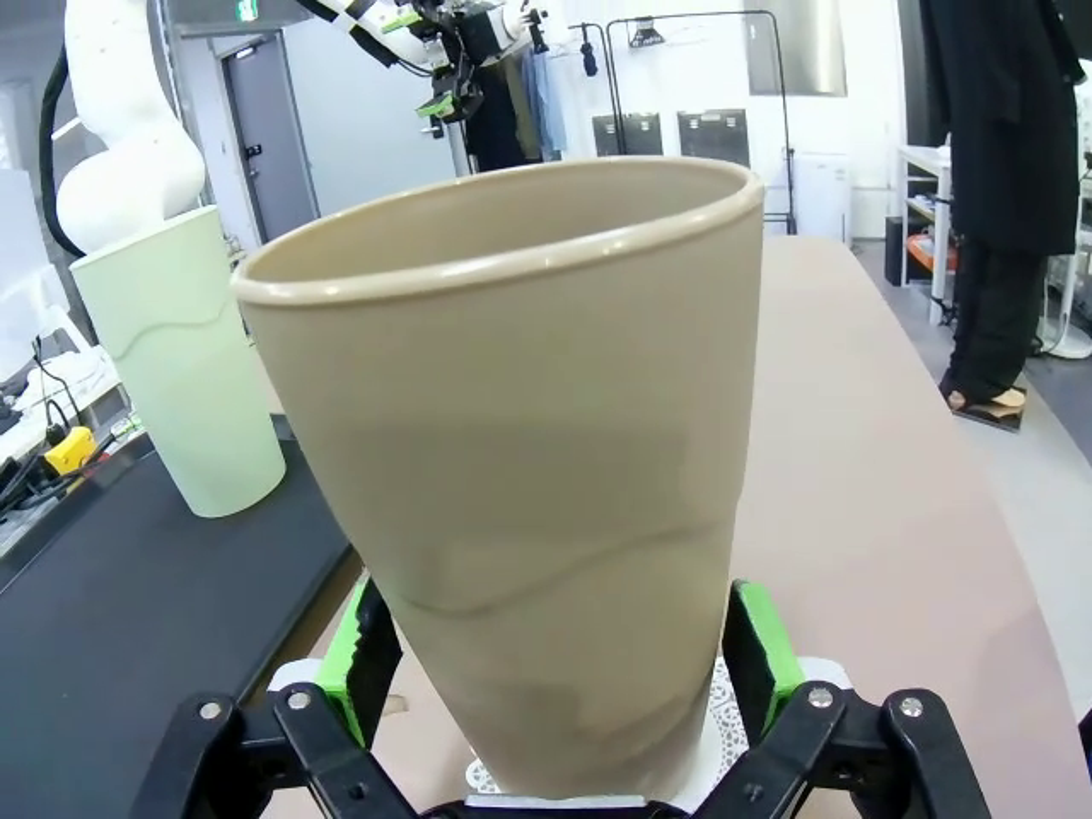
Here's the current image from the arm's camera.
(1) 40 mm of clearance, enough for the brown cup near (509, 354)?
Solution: No.
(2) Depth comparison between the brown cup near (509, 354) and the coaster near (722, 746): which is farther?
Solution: The coaster.
